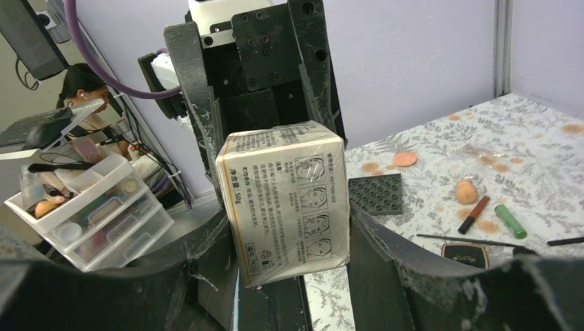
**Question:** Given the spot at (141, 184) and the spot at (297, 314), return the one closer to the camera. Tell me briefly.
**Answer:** The closer one is the spot at (297, 314).

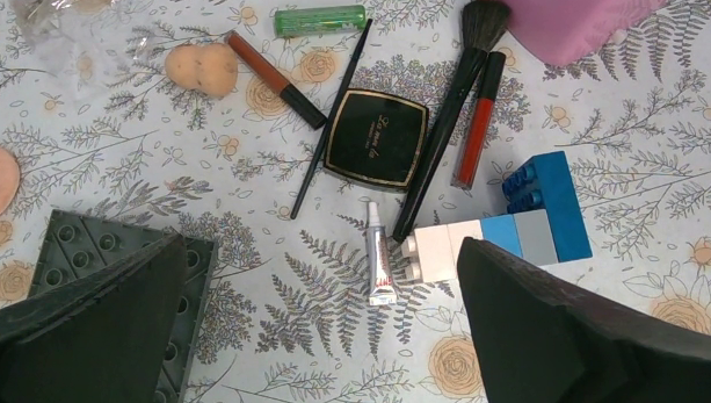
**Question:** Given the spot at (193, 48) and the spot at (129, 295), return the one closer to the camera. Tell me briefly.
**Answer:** The closer one is the spot at (129, 295).

